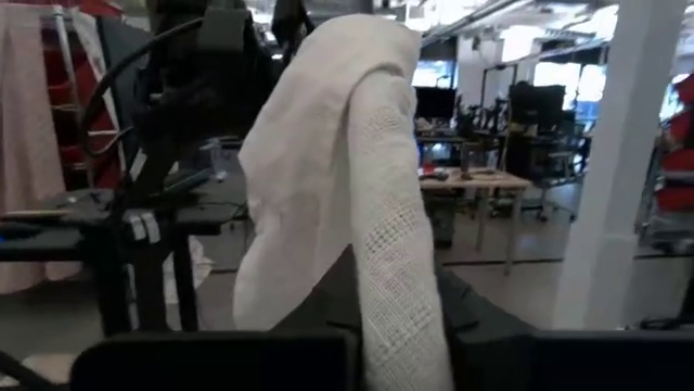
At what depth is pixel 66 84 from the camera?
5.990ft

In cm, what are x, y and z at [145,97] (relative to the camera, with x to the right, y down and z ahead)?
(-20.7, -10.2, 35.6)

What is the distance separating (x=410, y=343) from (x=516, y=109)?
369.2 cm

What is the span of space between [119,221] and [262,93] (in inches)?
15.35

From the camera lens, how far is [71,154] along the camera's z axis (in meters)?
1.918

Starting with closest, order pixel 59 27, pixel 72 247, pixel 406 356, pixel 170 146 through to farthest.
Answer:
pixel 406 356 → pixel 170 146 → pixel 72 247 → pixel 59 27

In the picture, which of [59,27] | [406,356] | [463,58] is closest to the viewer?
[406,356]

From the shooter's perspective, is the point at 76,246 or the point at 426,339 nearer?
the point at 426,339

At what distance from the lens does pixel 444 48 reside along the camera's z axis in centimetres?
439.6

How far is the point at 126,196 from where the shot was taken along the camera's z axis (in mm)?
519

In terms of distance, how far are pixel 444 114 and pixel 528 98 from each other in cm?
86.8

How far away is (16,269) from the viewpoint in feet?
7.076

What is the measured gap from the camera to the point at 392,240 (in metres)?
0.075

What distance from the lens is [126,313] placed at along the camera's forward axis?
1.037 meters

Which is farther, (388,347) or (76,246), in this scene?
(76,246)

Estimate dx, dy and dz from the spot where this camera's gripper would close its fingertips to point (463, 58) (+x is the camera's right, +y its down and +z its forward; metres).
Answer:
(1.409, -1.755, 4.262)

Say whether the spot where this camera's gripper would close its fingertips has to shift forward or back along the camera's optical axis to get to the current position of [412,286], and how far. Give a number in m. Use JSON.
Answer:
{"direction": "back", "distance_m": 0.040}

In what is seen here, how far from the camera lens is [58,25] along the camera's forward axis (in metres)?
1.770

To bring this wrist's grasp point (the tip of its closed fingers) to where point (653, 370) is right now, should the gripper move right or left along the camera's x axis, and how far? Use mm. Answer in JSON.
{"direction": "right", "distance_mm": 20}

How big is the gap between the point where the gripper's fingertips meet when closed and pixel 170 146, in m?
0.346

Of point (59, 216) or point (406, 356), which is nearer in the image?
point (406, 356)

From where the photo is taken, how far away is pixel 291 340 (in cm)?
3.5

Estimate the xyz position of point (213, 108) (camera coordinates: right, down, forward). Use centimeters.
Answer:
(-12.5, -8.2, 32.2)

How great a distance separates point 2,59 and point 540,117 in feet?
12.623

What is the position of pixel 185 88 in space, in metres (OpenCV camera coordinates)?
(-0.156, -0.104, 0.334)

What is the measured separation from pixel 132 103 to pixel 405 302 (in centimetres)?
102.1

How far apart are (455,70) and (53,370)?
15.017 feet
